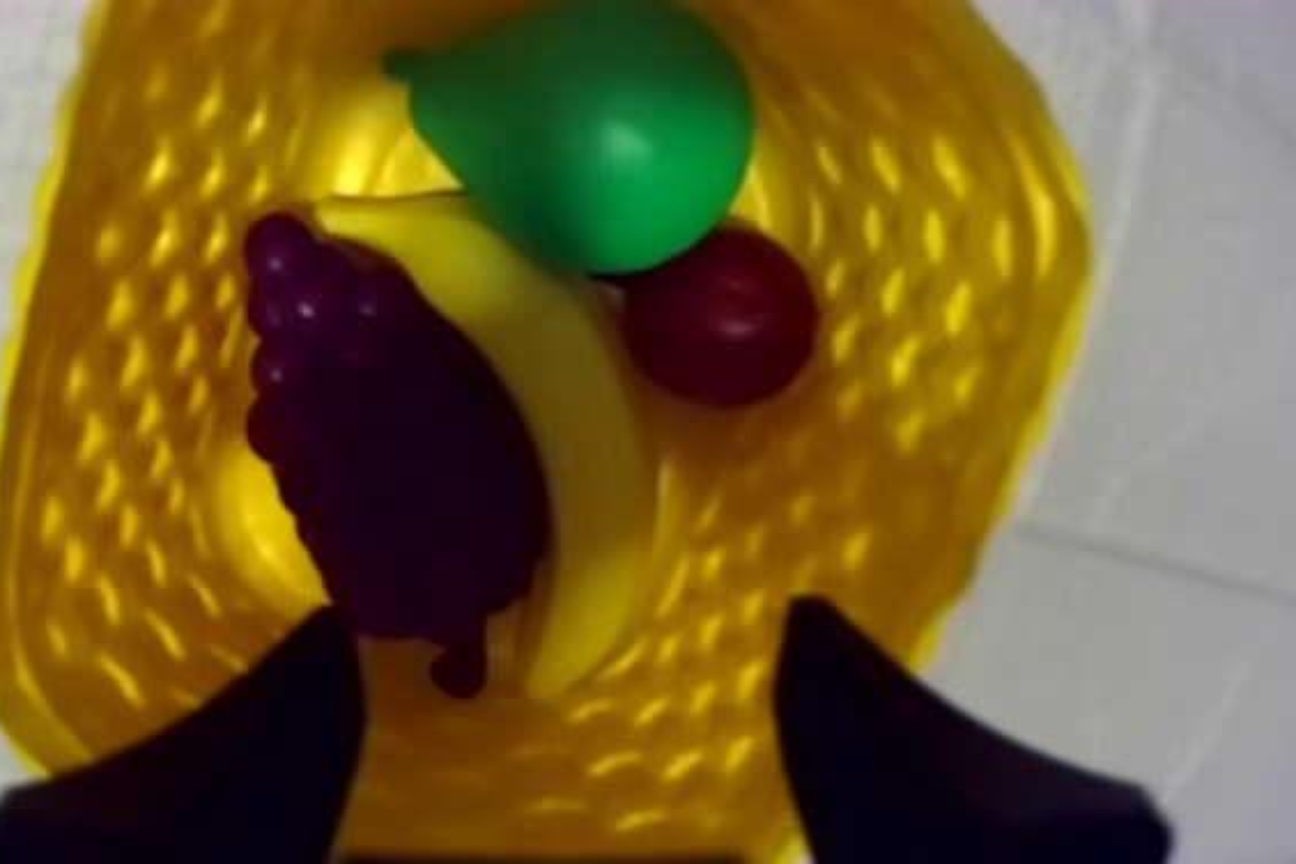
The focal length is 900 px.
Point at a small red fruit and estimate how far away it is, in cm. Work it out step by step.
Pixel: (724, 313)
Edges: (637, 366), (808, 281)
Size in pixels = √((808 - 637)² + (366 - 281)²) = 191 px
Physical size ≈ 4.5 cm
Distance from the camera = focal length × physical size / size in pixels = 900 × 4.5 / 191 = 21.2 cm
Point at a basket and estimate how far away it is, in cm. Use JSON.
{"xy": [913, 460], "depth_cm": 18.5}
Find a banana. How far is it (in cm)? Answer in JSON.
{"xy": [543, 414], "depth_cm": 20.4}
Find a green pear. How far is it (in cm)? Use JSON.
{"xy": [600, 129], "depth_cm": 16.6}
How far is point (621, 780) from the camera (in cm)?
20.9
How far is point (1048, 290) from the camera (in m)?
0.15
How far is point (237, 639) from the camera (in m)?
0.21
